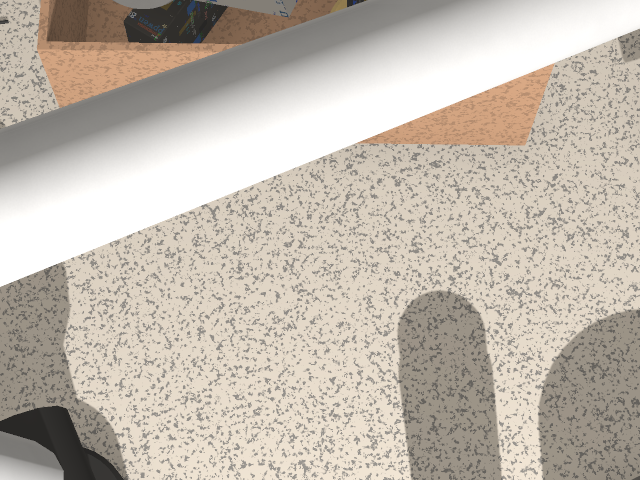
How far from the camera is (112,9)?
4.205ft

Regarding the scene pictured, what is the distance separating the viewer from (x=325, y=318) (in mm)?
1197

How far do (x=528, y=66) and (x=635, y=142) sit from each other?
0.539 metres

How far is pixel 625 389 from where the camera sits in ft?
3.870

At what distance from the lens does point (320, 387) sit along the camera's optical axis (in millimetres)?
1178

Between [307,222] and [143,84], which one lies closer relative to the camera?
[143,84]

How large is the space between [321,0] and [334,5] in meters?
0.039

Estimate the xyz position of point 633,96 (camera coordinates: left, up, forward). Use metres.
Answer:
(-0.266, 0.122, 1.262)

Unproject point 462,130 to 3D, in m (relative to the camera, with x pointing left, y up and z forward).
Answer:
(-0.117, 0.090, 1.218)

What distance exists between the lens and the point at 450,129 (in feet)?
3.990

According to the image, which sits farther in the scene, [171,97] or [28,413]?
[28,413]

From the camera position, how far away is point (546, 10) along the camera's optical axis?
2.370ft

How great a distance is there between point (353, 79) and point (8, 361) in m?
0.602

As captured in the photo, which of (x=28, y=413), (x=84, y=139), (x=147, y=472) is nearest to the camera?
(x=84, y=139)

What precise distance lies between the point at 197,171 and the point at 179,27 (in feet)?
1.928

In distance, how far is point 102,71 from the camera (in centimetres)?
111.9

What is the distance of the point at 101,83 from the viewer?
1.139 meters

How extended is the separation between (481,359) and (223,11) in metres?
0.372

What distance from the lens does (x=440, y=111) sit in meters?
1.182

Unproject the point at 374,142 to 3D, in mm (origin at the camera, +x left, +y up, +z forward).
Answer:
(-46, 82, 1244)

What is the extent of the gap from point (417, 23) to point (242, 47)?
84 millimetres

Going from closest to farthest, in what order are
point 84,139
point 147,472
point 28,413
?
point 84,139
point 28,413
point 147,472
